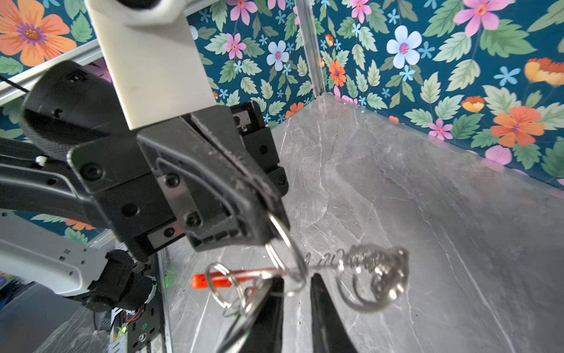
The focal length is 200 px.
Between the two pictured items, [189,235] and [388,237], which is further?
[388,237]

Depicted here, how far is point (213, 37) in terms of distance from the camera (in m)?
0.570

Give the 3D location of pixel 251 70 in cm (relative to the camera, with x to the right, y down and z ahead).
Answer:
(-15.1, -31.9, 67.2)

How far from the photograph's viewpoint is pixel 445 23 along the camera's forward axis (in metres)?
0.386

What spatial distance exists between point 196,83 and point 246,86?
0.625m

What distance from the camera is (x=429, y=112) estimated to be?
19.99 inches

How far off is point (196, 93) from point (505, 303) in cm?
46.3

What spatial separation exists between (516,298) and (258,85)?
77.5 cm

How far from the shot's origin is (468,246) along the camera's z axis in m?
0.343

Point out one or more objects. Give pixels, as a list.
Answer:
- keyring (374,267)

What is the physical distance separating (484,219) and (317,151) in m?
0.389

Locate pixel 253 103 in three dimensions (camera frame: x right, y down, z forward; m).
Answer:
(-0.031, -0.046, 0.143)

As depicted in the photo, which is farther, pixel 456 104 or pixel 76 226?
pixel 76 226

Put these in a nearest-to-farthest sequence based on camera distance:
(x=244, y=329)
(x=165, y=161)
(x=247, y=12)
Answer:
1. (x=244, y=329)
2. (x=165, y=161)
3. (x=247, y=12)

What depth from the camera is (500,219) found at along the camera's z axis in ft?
1.165

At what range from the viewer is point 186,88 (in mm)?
116

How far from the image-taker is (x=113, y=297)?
37.0cm

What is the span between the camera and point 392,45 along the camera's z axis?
49.5cm
